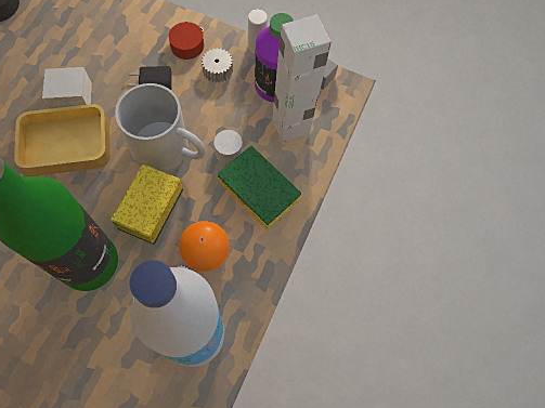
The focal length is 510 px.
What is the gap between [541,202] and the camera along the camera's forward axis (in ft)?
5.207

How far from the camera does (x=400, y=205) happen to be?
156.3 centimetres

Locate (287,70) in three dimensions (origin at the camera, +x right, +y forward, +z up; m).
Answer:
(0.017, 0.584, 0.153)

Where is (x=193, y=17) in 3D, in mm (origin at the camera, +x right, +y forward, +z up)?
(-125, 800, 295)

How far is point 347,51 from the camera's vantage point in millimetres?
1754

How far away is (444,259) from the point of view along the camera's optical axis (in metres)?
1.510

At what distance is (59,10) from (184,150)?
341 millimetres

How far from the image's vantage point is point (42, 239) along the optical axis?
18.21 inches

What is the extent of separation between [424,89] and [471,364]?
0.863 meters

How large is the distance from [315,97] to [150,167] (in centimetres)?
23.2

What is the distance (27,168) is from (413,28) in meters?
1.508

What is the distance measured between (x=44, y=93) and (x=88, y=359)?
0.360m

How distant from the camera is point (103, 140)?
2.253 ft

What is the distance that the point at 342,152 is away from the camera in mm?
728

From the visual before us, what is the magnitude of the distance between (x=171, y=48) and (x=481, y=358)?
1164mm

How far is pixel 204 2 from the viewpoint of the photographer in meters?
1.803

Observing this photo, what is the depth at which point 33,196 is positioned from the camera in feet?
1.436

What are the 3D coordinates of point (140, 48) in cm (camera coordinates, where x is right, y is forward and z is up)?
(-20.3, 77.5, 24.0)
